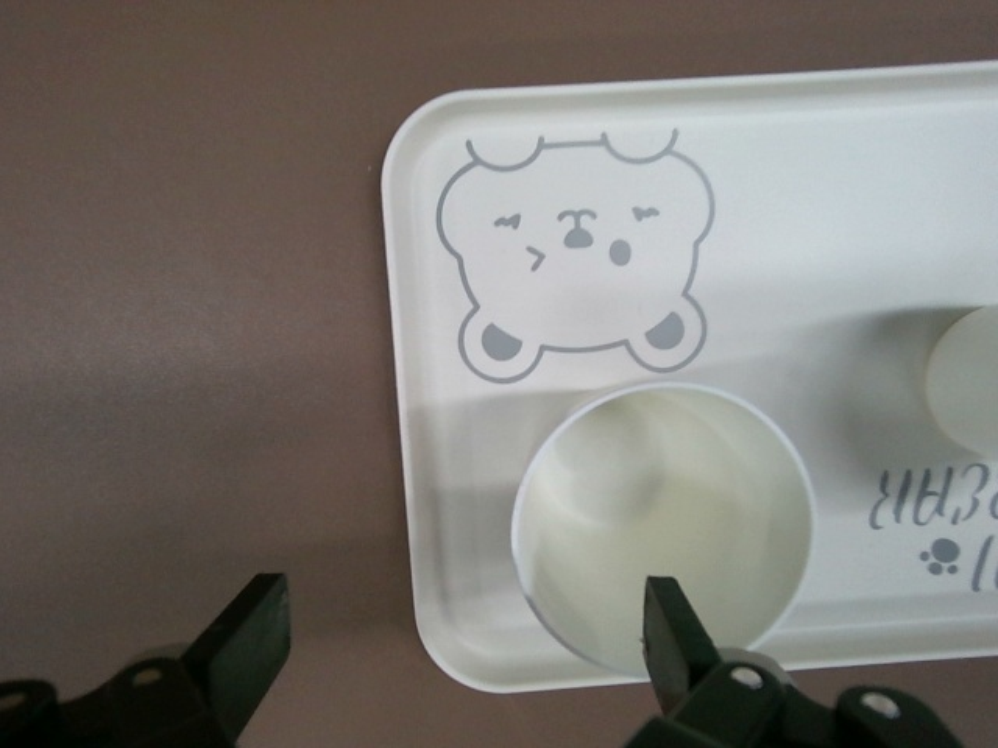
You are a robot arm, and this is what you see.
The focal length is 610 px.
1. In the wrist image, what vertical offset does the cup at column 961, row 374 have from the end effector's pointing axis, in millimeters? Leave out the unit. Positive means down.
-60
2. Exercise: find the lateral displacement from the fingertips to the cup at column 961, row 374. Measure in millimeters. Leave out the unit. Positive means right.
+174
3. sideways move needed to align with the tray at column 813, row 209, in millimeters? Leave out the unit. Positive means right.
+127
4. How far above or below the gripper's pointing line does the tray sit in the in-hand camera, in millimeters? Leave out the unit. Positive means down.
-121
5. How far ahead of the fingertips is the tray, measured along the gripper's pointing direction, in millimeters? Leave out the unit.
74
